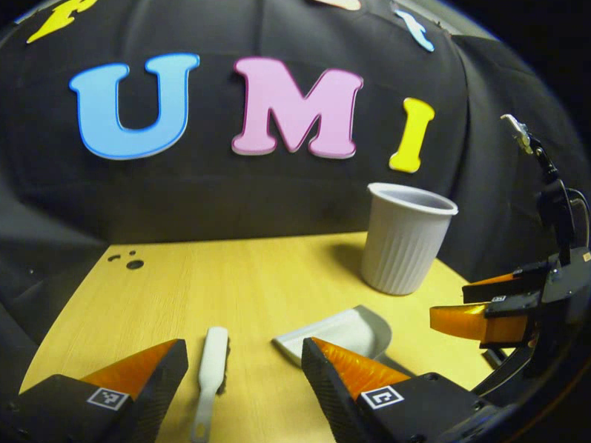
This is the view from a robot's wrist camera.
[INFO] farther from viewpoint the desktop at pixel (224,284) vs the dustpan at pixel (339,331): the desktop
[INFO] depth to the ribbed garbage bin at pixel (404,247): 50.3cm
[INFO] the surface at (171,298) camera distance: 46.6cm
